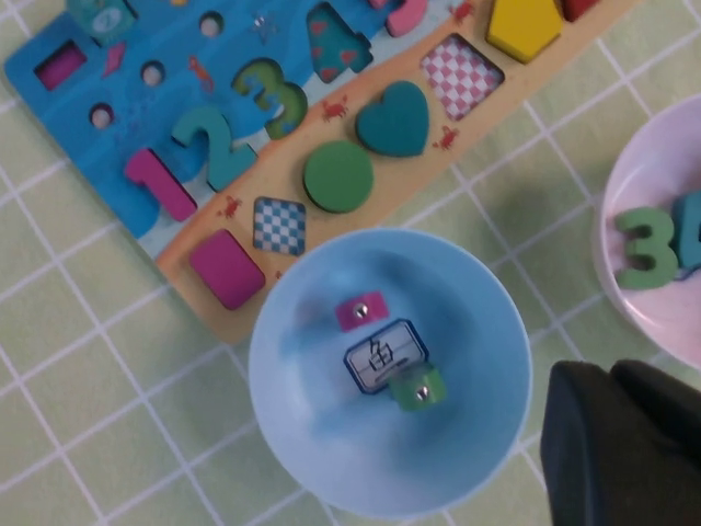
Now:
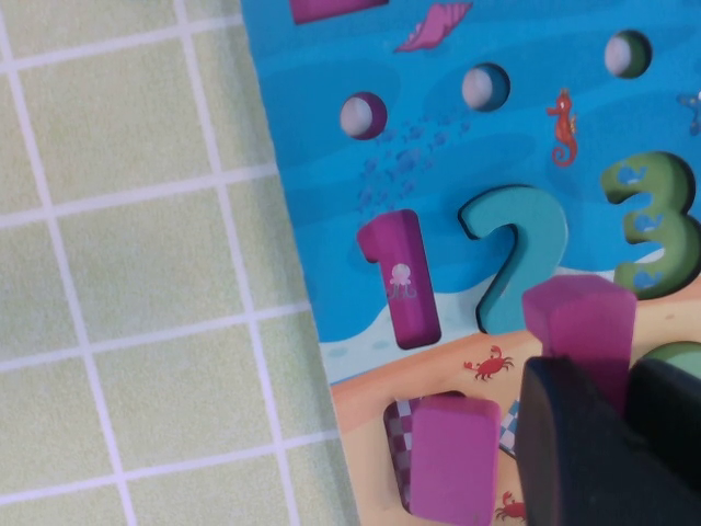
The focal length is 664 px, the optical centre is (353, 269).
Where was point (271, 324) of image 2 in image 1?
[93, 247]
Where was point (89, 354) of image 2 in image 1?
out of view
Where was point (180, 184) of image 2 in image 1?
[19, 188]
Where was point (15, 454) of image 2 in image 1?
out of view
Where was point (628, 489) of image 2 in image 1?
on the gripper
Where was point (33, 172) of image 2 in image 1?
out of view
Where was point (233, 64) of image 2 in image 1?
[29, 115]
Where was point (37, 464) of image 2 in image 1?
out of view
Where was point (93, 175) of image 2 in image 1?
out of view
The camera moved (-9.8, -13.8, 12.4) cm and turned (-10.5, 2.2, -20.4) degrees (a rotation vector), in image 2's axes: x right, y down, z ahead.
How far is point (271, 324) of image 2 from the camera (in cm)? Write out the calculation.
Match in image 1: (93, 247)
Lens distortion: small
Without the rotation = (93, 247) rotated by (10.5, -2.2, 20.4) degrees = (101, 24)
Parallax in y = 24 - 324 = -300 px
Pixels from centre = 24 - 269 = -245 px
Depth = (focal length × move down - pixels from centre × move ahead) / parallax = (664 × (-13.8) - (-245) × 12.4) / (-300) = (-9163.2 - (-3038)) / (-300) = -6125.2 / (-300) = 20.4 cm
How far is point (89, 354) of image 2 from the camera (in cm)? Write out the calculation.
Match in image 1: out of view, so can't triangulate
Depth by eye ≈ 21.0 cm
